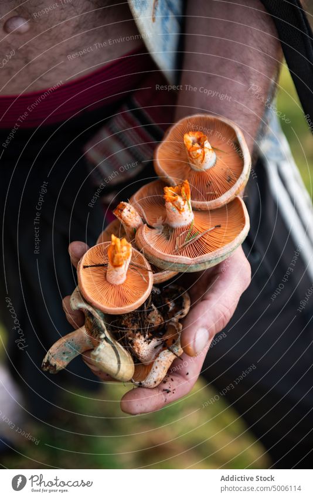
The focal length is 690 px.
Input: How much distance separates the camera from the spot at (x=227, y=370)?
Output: Around 0.658 metres.
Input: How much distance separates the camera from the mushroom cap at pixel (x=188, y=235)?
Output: Around 0.522 metres.
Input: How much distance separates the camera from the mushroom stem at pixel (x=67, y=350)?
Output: Around 0.512 metres.
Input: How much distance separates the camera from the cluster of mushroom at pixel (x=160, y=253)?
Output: Around 0.498 metres.
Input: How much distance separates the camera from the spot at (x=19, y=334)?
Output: Around 0.656 metres.
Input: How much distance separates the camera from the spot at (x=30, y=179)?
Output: Around 0.621 metres.
